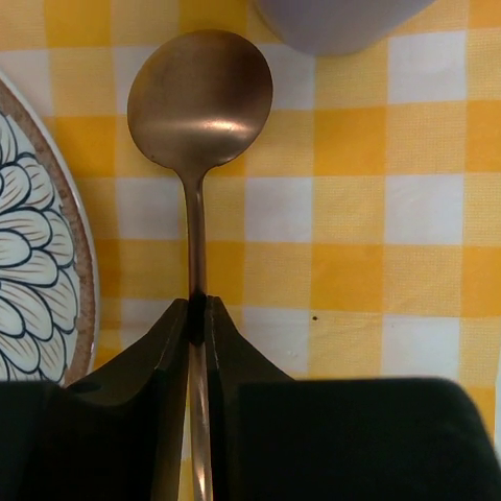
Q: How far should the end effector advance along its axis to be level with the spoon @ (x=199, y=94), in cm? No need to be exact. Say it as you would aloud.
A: Five centimetres.
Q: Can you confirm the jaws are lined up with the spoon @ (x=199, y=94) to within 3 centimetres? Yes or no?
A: No.
